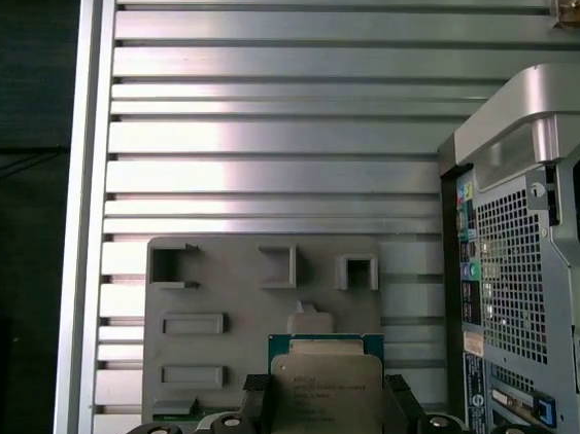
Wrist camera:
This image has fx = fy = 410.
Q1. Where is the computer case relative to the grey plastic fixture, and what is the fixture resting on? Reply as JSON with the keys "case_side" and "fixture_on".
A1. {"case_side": "right", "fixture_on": "slotted metal surface"}

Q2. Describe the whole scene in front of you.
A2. You are looking down at a silvery work surface made of grooved metal profiles, with a dark area beyond its left edge. A grey plastic fixture with several raised holders and slots lies on it, and a processor is between your black gripper fingers at the bottom. On the right stands a computer case with a perforated metal panel and a row of ports.

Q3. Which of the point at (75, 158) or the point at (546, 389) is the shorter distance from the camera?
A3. the point at (546, 389)

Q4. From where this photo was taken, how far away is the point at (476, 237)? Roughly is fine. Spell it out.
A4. thirty-three centimetres

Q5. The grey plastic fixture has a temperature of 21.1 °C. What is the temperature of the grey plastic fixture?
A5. The grey plastic fixture is at 21.1 °C.

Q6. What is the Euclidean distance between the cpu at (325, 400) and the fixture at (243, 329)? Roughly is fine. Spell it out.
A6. twenty-three centimetres

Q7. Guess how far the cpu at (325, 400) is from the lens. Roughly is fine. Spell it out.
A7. fifteen centimetres

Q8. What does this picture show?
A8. It shows your gripper with a computer processor between its fingers, above a grey plastic fixture on a ridged metal work surface.

